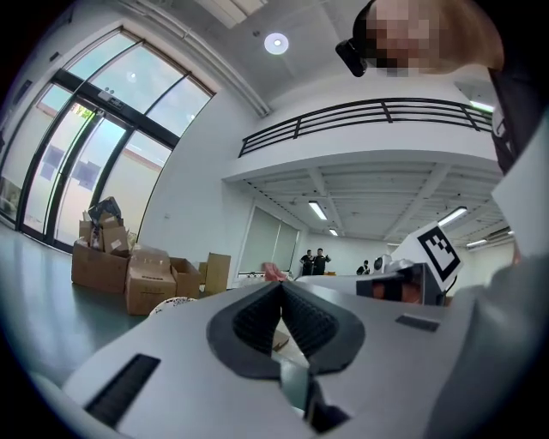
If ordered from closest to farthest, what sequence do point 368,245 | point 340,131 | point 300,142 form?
1. point 340,131
2. point 300,142
3. point 368,245

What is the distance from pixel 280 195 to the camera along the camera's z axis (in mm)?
3664

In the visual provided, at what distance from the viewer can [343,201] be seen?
291.1 centimetres

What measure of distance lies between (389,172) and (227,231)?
3.395m

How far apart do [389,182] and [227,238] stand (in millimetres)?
3495

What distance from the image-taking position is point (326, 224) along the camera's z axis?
5274 millimetres

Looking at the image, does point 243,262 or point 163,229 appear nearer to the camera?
point 163,229

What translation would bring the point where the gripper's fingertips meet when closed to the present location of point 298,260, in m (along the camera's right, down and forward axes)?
(1.149, 2.056, 6.120)

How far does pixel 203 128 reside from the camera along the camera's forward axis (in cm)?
228.6

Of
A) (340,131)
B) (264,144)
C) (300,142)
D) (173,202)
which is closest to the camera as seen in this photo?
(340,131)

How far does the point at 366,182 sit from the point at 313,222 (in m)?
3.693

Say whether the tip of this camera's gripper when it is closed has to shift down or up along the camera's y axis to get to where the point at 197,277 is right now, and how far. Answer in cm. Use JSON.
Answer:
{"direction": "down", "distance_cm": 73.0}

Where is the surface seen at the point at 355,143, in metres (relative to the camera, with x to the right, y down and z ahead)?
(0.944, -0.884, 1.269)

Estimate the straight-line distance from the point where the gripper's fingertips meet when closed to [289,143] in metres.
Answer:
2.171

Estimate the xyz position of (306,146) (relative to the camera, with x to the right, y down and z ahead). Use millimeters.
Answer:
(436, -1017, 1667)

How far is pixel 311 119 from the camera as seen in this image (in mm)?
1984

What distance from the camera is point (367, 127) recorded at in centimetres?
123.1

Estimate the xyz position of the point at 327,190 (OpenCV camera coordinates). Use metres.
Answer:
(1.063, -0.565, 2.542)

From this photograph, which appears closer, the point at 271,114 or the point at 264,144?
the point at 264,144

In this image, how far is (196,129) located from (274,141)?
170.2 centimetres

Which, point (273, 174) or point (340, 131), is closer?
point (340, 131)

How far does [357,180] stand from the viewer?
2.039 metres

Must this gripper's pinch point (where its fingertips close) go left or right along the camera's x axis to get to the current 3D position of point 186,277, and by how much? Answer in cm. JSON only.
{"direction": "left", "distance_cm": 111.8}

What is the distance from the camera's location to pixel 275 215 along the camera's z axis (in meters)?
4.511

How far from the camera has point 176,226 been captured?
6.693 ft

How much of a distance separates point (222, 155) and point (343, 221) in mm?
4314

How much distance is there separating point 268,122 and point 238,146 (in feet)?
3.512
